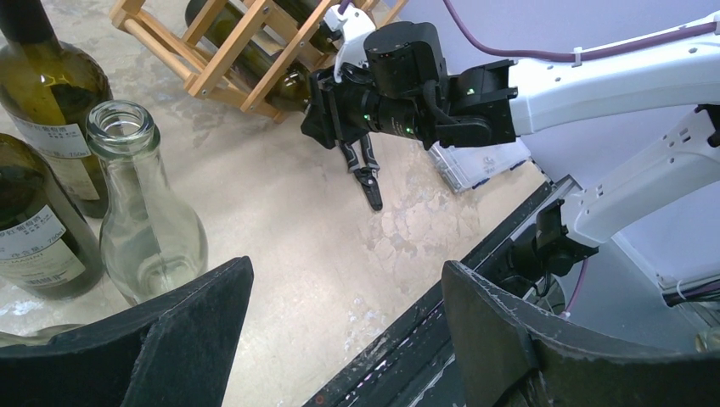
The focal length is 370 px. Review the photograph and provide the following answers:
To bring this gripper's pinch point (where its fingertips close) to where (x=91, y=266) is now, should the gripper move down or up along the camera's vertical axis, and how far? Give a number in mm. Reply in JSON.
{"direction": "down", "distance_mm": 38}

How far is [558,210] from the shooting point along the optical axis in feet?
1.719

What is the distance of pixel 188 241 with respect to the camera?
288 mm

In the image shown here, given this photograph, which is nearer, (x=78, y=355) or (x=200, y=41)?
(x=78, y=355)

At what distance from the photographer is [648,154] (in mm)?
408

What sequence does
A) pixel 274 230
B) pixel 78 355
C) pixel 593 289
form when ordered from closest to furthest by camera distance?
1. pixel 78 355
2. pixel 274 230
3. pixel 593 289

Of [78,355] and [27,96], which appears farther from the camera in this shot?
[27,96]

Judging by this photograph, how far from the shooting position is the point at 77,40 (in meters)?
0.532

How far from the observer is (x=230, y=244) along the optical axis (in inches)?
18.57

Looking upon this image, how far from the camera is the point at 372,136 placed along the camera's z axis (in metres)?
0.650

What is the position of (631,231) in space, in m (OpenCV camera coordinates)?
(0.549, 0.055, 0.745)

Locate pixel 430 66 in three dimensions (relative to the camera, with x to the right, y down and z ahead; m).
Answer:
(0.062, -0.129, 0.339)

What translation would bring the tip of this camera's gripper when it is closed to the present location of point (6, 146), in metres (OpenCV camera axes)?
(-0.230, -0.064, 0.093)

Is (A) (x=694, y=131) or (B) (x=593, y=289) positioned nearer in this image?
(A) (x=694, y=131)

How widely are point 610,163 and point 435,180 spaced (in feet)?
1.210

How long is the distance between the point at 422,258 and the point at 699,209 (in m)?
0.518

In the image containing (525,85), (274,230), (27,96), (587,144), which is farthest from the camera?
(587,144)

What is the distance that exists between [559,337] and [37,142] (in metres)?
0.395

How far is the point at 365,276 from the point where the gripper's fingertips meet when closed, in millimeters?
379

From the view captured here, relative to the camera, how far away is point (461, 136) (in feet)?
1.211

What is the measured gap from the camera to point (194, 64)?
387 millimetres

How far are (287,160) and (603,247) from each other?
635mm

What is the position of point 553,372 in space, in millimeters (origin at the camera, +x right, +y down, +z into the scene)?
(32, 29, 62)

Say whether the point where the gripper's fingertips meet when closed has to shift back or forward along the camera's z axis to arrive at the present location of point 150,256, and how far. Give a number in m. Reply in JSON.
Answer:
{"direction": "forward", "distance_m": 0.122}

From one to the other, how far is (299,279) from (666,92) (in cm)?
42.9

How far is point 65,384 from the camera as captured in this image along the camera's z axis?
0.181 ft

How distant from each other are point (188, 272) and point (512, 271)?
1.614 ft
